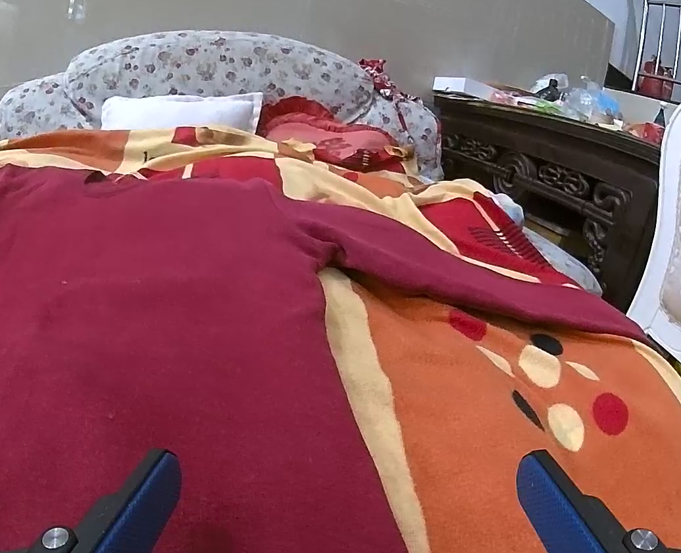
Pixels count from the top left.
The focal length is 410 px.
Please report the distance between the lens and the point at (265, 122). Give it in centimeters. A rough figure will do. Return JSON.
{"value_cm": 98}
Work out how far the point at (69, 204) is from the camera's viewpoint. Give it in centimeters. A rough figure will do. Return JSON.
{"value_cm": 32}
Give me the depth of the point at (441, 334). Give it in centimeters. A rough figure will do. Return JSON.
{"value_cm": 27}
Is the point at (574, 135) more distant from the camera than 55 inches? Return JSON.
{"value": false}
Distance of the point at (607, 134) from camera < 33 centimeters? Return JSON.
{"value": false}
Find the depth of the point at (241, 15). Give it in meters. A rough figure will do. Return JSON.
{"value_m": 1.15}
